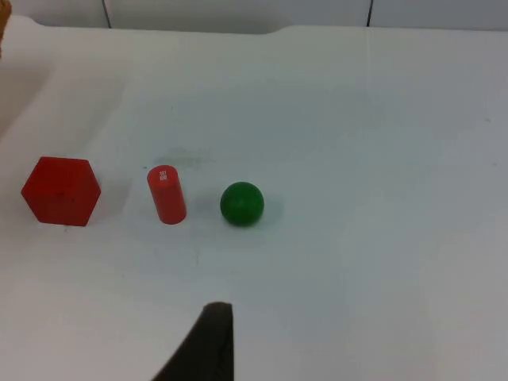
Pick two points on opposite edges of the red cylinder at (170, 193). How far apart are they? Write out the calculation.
Physical size ≈ 2.7 cm
Endpoints: (153, 198), (181, 191)
Size in the image = √((181 - 153)² + (198 - 191)²) = 29 px
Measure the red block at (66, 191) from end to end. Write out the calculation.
Physical size ≈ 7.3 cm
Endpoints: (23, 188), (99, 194)
Size in the image = √((99 - 23)² + (194 - 188)²) = 76 px
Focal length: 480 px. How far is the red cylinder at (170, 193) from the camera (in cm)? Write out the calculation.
Distance = focal length × physical size / size in the image = 480 × 2.7 / 29 = 44.7 cm
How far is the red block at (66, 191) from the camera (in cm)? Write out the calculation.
Distance = focal length × physical size / size in the image = 480 × 7.3 / 76 = 46.1 cm
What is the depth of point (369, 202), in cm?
50.0
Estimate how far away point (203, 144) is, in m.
0.563
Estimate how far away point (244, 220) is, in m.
0.465
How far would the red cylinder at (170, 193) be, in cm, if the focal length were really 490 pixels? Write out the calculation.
Distance = focal length × physical size / size in the image = 490 × 2.7 / 29 = 45.6 cm
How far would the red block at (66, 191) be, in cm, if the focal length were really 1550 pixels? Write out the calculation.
Distance = focal length × physical size / size in the image = 1550 × 7.3 / 76 = 148.9 cm
